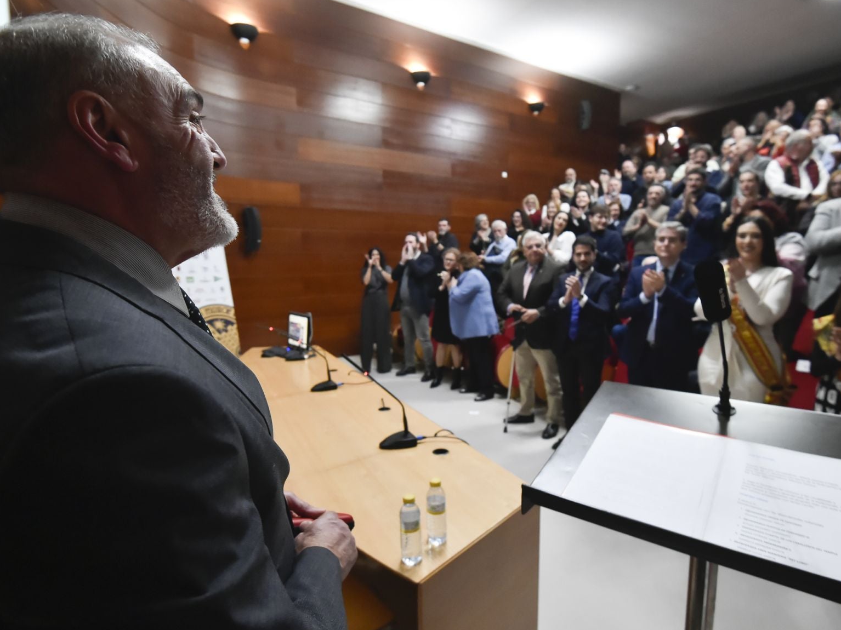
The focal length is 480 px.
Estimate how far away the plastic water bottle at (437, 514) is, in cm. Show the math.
Edge pixels: (435, 478), (436, 550)
True span across the view ≈ 19.7 cm
Apparent span = √((436 - 435)² + (550 - 478)²) = 72 px
Distance = focal length × true span / apparent span = 480 × 19.7 / 72 = 131.3 cm
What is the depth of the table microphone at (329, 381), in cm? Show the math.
Edge pixels: (321, 349), (314, 392)
True span across the view ≈ 25.5 cm
Apparent span = √((321 - 314)² + (392 - 349)²) = 44 px
Distance = focal length × true span / apparent span = 480 × 25.5 / 44 = 278.2 cm
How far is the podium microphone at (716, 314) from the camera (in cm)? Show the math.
Edge pixels: (707, 259), (731, 415)
True span across the view ≈ 36.6 cm
Apparent span = √((731 - 707)² + (415 - 259)²) = 158 px
Distance = focal length × true span / apparent span = 480 × 36.6 / 158 = 111.2 cm
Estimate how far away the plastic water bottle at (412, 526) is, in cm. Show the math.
Edge pixels: (408, 494), (411, 567)
True span across the view ≈ 18.8 cm
Apparent span = √((411 - 408)² + (567 - 494)²) = 73 px
Distance = focal length × true span / apparent span = 480 × 18.8 / 73 = 123.6 cm
